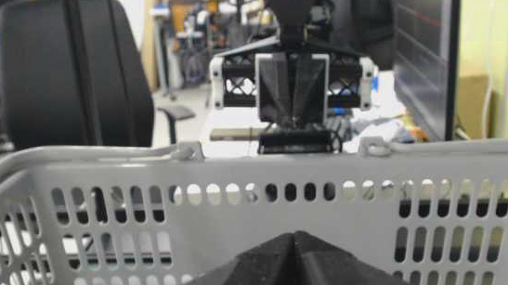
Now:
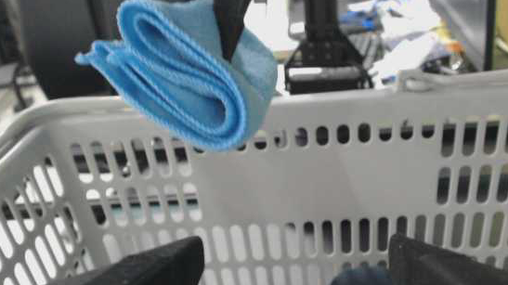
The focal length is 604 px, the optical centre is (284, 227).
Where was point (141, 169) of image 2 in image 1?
[118, 215]
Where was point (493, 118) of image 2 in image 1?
[446, 184]
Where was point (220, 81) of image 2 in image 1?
moved
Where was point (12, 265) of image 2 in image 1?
out of view
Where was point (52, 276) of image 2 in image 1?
out of view
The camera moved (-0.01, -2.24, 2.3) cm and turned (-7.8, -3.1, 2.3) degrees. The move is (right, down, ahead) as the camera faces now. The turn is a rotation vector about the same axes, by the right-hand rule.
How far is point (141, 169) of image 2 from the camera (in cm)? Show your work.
In image 1: (118, 215)
Lens distortion: small
With the camera's turn undone = (118, 215) rotated by (7.8, 3.1, -2.3) degrees = (149, 139)
Shift in y = 139 - 169 = -30 px
Pixels from centre = 139 - 227 = -88 px
Depth = (focal length · move down - pixels from centre · move ahead) / shift = (604 · (-2.24) - (-88) · 2.3) / (-30) = (-1352.96 - (-202.4)) / (-30) = -1150.56 / (-30) = 38.4 cm
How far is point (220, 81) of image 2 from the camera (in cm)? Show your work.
In image 1: it moved, so can't triangulate
Depth by eye ≈ 26.3 cm
